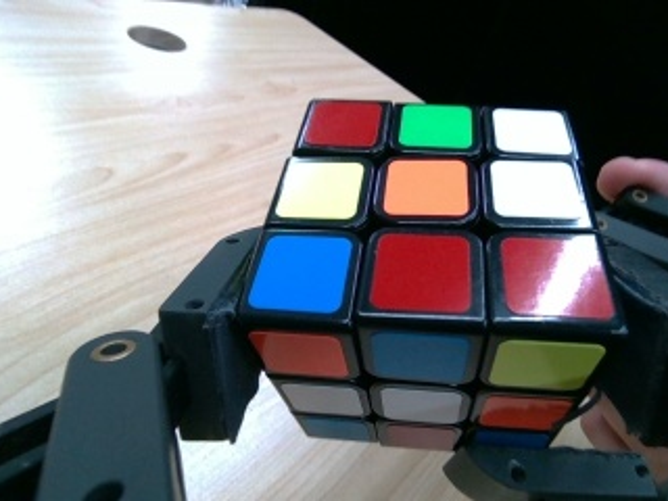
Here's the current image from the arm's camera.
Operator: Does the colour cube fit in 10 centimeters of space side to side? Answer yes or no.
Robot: Yes
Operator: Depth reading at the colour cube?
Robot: ~6.5 centimeters
